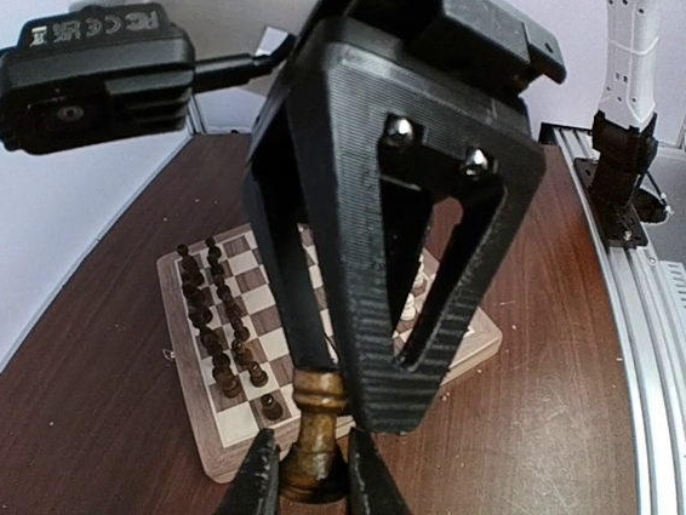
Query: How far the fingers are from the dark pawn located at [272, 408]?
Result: 23.4 cm
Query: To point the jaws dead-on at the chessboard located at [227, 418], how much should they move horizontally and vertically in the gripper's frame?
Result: left: 7.3 cm, then down: 18.7 cm
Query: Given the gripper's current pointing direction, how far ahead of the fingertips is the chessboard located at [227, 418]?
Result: 16.3 cm
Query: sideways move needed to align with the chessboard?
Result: left: 7.3 cm
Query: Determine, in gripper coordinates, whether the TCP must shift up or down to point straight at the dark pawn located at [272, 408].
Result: down
